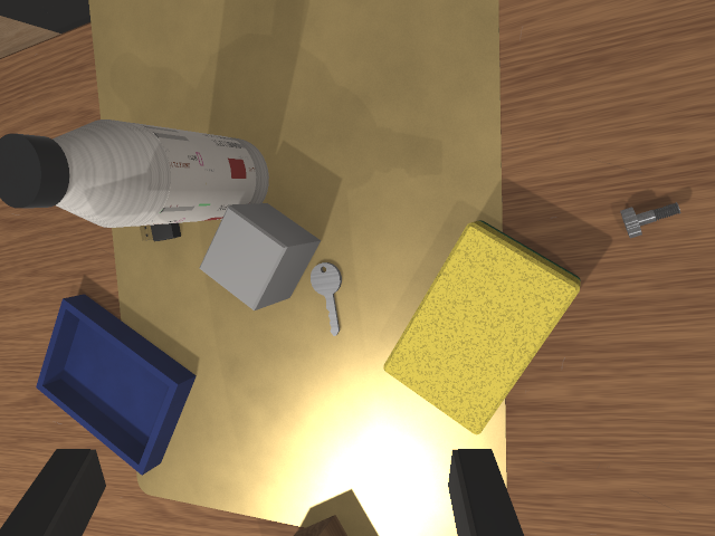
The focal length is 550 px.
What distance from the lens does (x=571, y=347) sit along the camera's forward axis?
0.966 ft

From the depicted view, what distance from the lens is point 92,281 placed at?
16.69 inches

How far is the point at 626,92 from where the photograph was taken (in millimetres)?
269

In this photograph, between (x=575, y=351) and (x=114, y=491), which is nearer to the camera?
(x=575, y=351)

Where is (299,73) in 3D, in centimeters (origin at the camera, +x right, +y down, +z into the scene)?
(-3.5, -11.8, 33.4)

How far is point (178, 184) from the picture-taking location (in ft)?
0.902

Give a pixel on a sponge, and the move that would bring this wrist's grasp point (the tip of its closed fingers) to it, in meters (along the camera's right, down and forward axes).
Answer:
[480, 324], offset (0.082, -0.016, 0.158)

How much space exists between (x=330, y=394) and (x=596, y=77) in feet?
0.779

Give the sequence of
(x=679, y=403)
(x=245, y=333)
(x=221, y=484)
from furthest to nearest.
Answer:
(x=221, y=484)
(x=245, y=333)
(x=679, y=403)

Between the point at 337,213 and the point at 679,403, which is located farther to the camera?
the point at 337,213

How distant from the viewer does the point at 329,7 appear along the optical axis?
0.322 metres

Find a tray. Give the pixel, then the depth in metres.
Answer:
[114,382], 0.424 metres

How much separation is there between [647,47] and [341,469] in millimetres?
296

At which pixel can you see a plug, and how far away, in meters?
(160, 231), 0.380 meters

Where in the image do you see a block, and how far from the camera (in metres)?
(258, 254), 0.310 metres

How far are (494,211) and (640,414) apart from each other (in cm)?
13.0

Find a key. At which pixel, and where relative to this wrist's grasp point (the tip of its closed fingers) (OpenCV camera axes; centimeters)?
(327, 288), offset (0.0, -3.2, 21.8)

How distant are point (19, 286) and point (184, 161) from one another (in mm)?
271

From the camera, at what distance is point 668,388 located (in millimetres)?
279

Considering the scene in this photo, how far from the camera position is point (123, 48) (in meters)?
0.383

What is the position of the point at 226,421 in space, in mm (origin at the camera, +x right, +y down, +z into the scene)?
(-93, 109, 391)

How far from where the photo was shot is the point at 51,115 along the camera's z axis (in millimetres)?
418

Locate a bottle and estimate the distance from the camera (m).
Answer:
(132,173), 0.250 m
